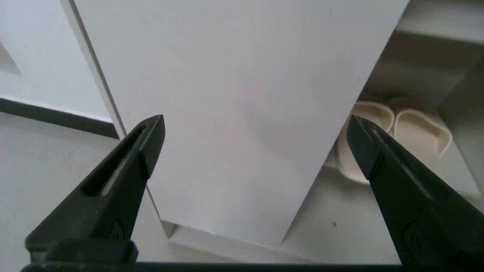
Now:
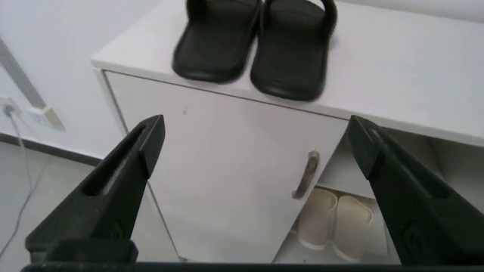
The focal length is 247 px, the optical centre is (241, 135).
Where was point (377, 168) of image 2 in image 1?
on the gripper
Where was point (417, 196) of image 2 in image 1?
on the gripper
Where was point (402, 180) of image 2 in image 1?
on the gripper
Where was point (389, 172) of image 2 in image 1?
on the gripper
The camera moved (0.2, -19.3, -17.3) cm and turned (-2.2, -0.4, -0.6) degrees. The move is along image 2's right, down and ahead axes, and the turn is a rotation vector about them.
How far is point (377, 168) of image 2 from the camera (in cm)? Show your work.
In image 1: it moves with the camera, so can't triangulate
Depth ~ 10.4 cm
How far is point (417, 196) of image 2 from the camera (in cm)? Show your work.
In image 1: it moves with the camera, so can't triangulate
Depth ~ 8.0 cm
